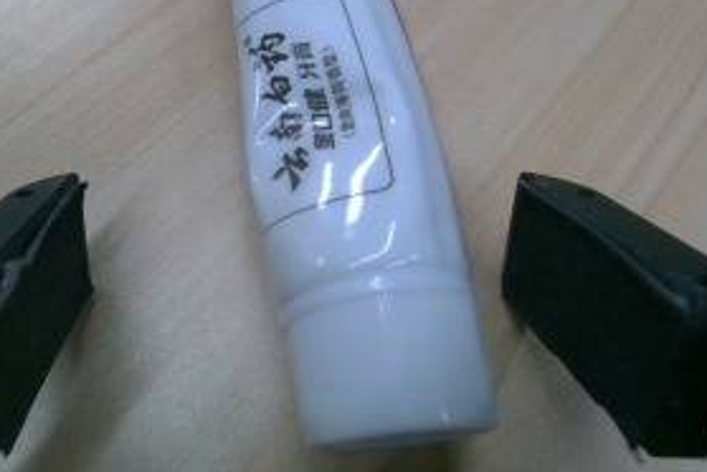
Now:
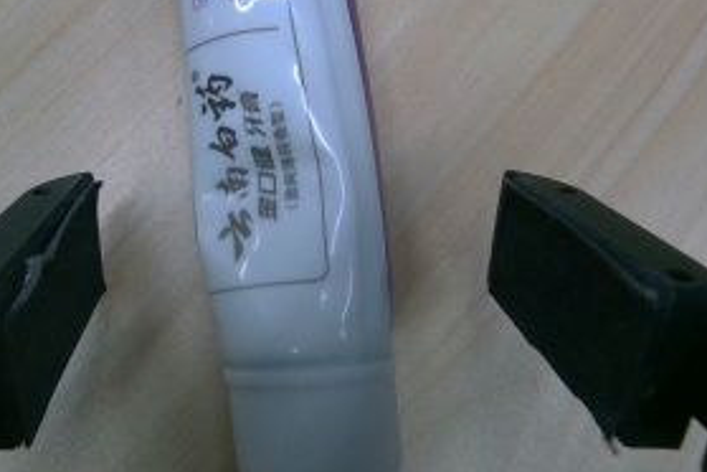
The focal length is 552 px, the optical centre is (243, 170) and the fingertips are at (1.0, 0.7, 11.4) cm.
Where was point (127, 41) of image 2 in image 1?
[177, 50]
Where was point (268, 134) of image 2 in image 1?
[322, 76]
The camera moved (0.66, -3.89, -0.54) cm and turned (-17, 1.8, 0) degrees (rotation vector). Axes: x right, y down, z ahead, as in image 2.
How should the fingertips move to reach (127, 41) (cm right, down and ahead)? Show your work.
Match in image 1: (177, 50)
Lens distortion: small
Corrected for the turn = (177, 50) rotated by (17, -1.8, 0) degrees = (150, -140)
Disparity in y = -140 − 41 = -181 px
Pixels from centre = -140 − 170 = -310 px
Depth = (focal length × move down − pixels from centre × move ahead) / disparity = (552 × (-3.89) − (-310) × (-0.54)) / (-181) = (-2147.28 − 167.4) / (-181) = -2314.68 / (-181) = 12.8 cm
Right of the camera = (x − centre x) × depth / focal length = (127 − 243) × 12.8 / 552 = -2.7 cm
Down from the camera = (y − centre y) × depth / focal length = (41 − 170) × 12.8 / 552 = -3.0 cm
Offset = (right, down, depth) − fingertips = (-2.7, -3.0, 12.8) − (1.0, 0.7, 11.4) = (-3.7, -3.7, 1.4) cm
Between the fingers? no
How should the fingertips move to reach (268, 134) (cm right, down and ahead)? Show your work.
Match in image 1: (322, 76)
Lens distortion: small
Corrected for the turn = (322, 76) rotated by (17, -1.8, 0) degrees = (311, -106)
Disparity in y = -106 − 134 = -240 px
Pixels from centre = -106 − 170 = -276 px
Depth = (focal length × move down − pixels from centre × move ahead) / disparity = (552 × (-3.89) − (-276) × (-0.54)) / (-240) = (-2147.28 − 149.04) / (-240) = -2296.32 / (-240) = 9.6 cm
Right of the camera = (x − centre x) × depth / focal length = (268 − 243) × 9.6 / 552 = 0.4 cm
Down from the camera = (y − centre y) × depth / focal length = (134 − 170) × 9.6 / 552 = -0.6 cm
Offset = (right, down, depth) − fingertips = (0.4, -0.6, 9.6) − (1.0, 0.7, 11.4) = (-0.6, -1.3, -1.8) cm
Between the fingers? no
